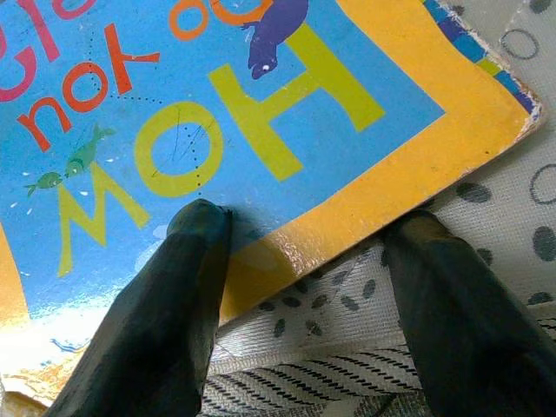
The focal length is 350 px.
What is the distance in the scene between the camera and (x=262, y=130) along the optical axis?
107 millimetres

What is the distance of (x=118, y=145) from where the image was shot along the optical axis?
0.380 feet

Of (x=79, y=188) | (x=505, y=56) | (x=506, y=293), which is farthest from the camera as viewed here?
(x=79, y=188)

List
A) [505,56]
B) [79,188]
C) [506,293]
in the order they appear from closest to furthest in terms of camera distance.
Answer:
[506,293]
[505,56]
[79,188]

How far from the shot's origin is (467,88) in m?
0.093

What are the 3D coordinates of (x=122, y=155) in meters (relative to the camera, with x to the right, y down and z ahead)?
(-0.051, -0.016, 0.114)

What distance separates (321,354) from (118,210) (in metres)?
0.075

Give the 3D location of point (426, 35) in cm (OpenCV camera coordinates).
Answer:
(4.1, -4.7, 9.7)

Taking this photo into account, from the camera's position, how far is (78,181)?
0.116 metres

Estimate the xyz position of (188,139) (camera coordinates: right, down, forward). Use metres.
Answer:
(-0.030, -0.021, 0.114)

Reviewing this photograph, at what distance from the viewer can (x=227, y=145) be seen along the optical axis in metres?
0.110

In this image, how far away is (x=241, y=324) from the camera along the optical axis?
0.100 m

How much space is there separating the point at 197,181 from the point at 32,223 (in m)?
0.062

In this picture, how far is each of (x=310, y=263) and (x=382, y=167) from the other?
3.2cm

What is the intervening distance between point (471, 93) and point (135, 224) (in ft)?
0.343

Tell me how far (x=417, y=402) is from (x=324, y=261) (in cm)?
4.1

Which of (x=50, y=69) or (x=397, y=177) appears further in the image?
(x=50, y=69)

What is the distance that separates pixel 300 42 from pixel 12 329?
0.421 feet

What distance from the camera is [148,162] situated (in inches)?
4.44

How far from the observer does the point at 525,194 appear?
86 millimetres

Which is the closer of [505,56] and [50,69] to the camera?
[505,56]

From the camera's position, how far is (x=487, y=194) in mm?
86
